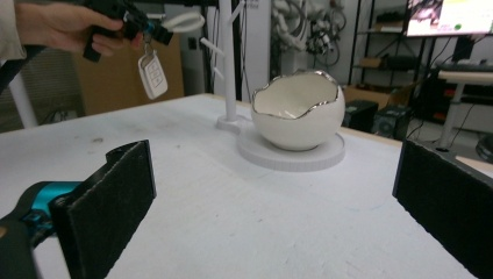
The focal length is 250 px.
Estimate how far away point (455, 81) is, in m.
1.089
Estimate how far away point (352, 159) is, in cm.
36.3
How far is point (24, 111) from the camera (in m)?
1.690
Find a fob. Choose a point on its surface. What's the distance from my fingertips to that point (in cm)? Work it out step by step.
Where the fingertips would meet: at (266, 153), depth ≈ 11.2 cm
Fob: at (152, 72), depth ≈ 38.7 cm
Ahead = object depth − fingertip depth = 38.7 − 11.2 = 27.5 cm
Right of the fingertips ≈ -15.2 cm
Down from the fingertips ≈ -10.9 cm
Straight-line distance = √(ahead² + right² + down²) = √(27.5² + (-15.2)² + (-10.9)²) = 33.3 cm
